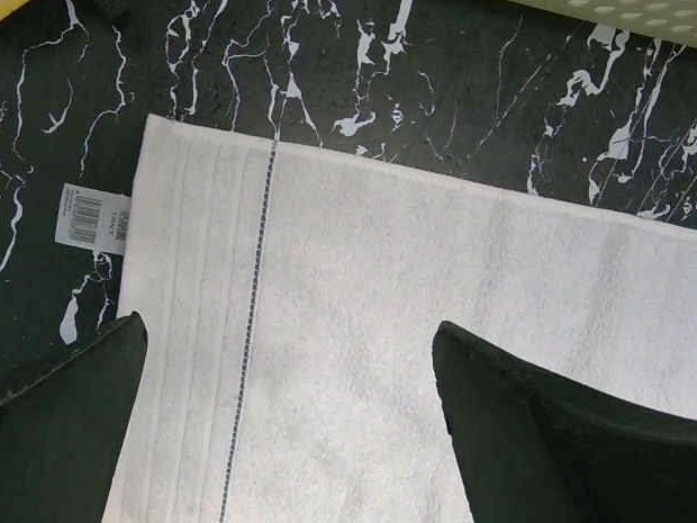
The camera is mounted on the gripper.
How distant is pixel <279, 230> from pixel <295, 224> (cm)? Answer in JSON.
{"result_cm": 0.9}
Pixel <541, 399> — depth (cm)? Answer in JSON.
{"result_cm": 8.8}
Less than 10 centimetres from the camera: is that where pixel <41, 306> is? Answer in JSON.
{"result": false}
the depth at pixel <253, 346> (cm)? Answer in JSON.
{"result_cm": 26.1}
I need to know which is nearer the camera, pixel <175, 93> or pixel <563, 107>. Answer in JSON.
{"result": "pixel <175, 93>"}
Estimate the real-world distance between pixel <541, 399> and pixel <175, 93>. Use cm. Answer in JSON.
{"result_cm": 21.3}
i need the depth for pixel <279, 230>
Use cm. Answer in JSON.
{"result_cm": 25.4}
